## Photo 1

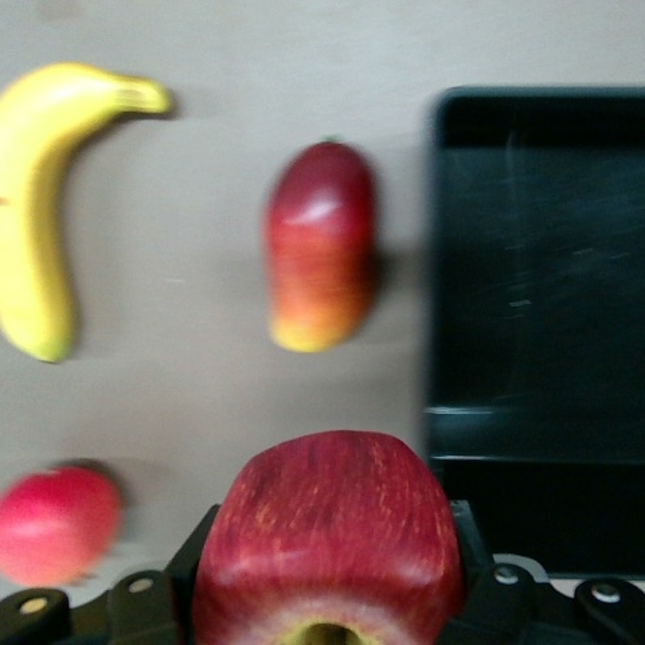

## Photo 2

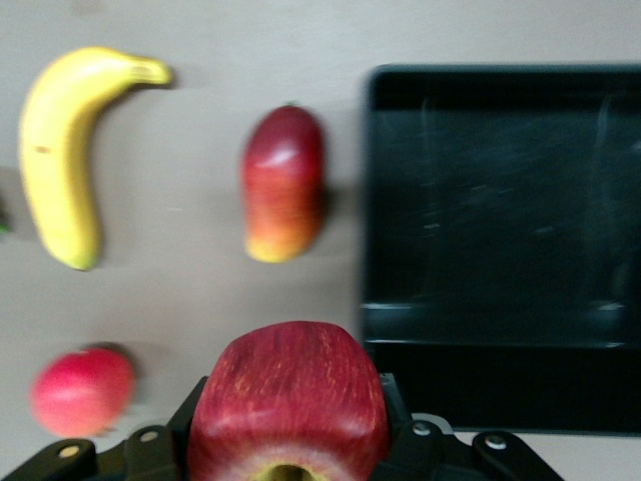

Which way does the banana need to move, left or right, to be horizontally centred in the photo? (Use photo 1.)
right

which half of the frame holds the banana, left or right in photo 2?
left

